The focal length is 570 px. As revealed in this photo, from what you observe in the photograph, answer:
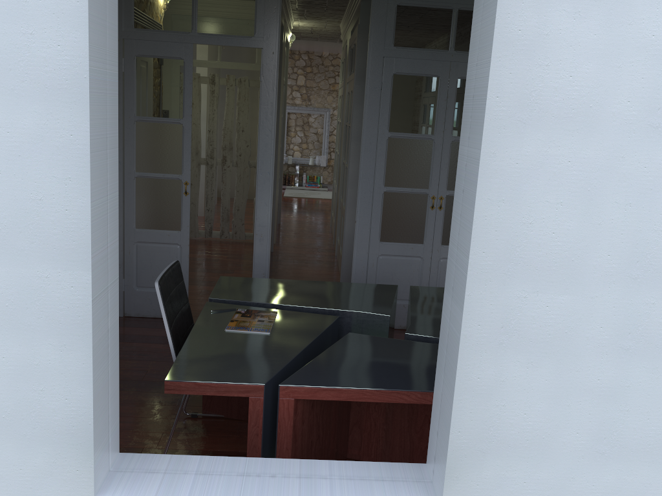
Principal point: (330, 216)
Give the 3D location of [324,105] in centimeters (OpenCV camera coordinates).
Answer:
(-14, -245, 1267)

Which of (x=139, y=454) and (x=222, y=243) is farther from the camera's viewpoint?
(x=222, y=243)

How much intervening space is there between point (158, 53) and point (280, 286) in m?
2.06

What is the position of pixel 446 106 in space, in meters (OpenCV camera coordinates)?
(0.90, -0.85, 4.45)

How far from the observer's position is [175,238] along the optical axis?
455 centimetres

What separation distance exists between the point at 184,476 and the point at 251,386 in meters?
0.65

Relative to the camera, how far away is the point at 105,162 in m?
1.48

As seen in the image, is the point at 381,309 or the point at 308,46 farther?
the point at 308,46

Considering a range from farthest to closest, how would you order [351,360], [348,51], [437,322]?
[348,51], [437,322], [351,360]

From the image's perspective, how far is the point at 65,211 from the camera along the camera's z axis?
5.27ft

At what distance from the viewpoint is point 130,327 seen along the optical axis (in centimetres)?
444

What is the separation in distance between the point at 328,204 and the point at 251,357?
27.7ft

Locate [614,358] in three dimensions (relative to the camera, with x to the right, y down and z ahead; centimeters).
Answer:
(87, 43, 175)

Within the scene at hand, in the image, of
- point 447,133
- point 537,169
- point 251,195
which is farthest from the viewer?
point 251,195

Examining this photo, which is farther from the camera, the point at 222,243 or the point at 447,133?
the point at 222,243

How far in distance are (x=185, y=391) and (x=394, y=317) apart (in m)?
1.65

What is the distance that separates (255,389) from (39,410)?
2.68 ft

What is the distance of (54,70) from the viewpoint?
154cm

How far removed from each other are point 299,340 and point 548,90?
1670mm

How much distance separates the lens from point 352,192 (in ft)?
18.8

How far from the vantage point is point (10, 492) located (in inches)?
69.1

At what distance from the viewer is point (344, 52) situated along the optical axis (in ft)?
25.0

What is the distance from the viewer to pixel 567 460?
1.81 m
